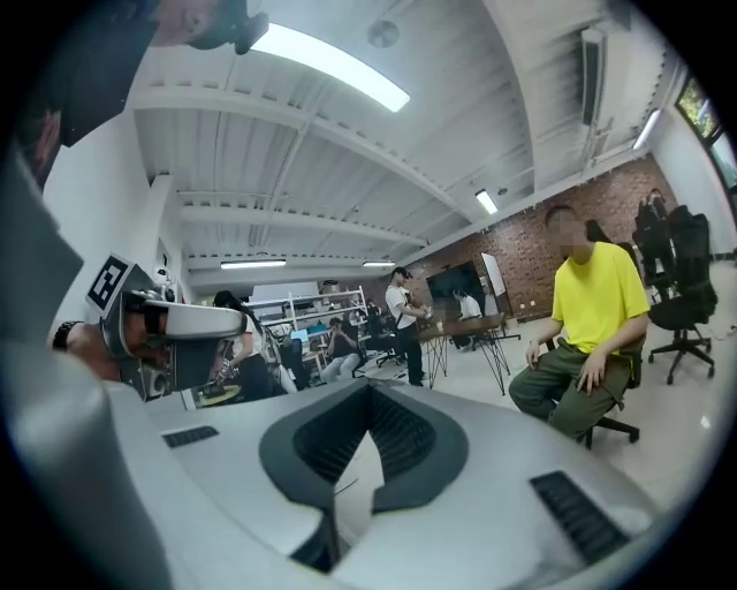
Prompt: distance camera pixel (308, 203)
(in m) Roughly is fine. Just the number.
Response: 2.46

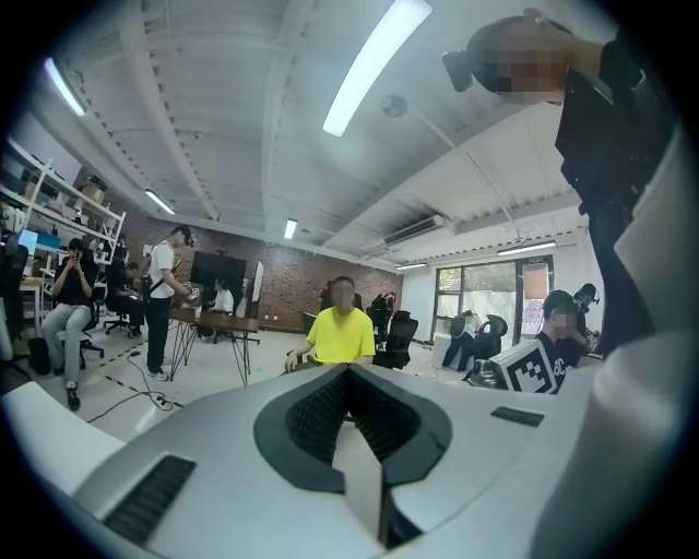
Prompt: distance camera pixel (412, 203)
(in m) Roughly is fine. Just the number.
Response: 2.68

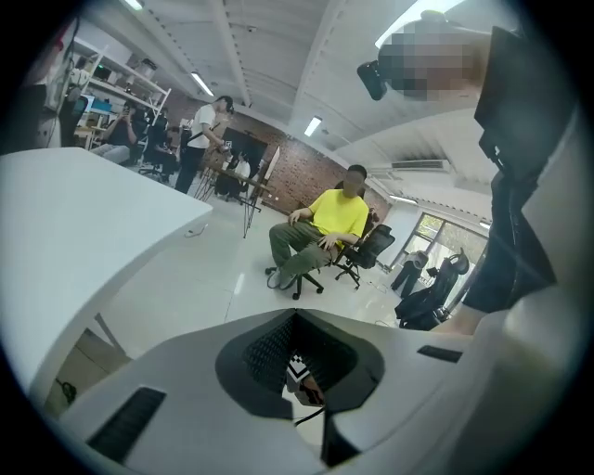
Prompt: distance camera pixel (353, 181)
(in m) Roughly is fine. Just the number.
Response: 1.18

